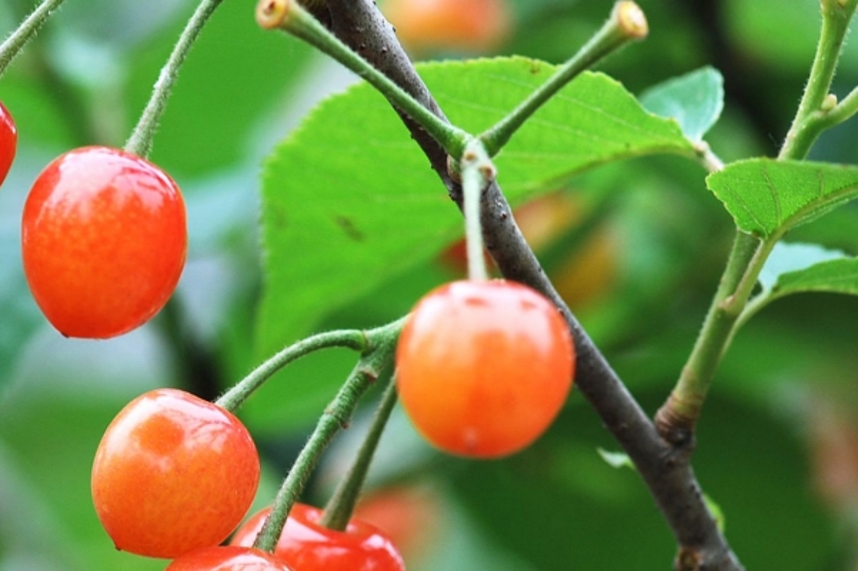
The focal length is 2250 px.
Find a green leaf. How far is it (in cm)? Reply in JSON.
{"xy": [394, 191], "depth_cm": 23.2}
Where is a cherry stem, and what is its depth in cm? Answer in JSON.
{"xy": [327, 433], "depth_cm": 19.8}
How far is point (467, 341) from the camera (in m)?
0.17
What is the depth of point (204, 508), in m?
0.20
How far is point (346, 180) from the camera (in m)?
0.23
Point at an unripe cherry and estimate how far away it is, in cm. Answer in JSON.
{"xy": [103, 241], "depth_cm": 19.4}
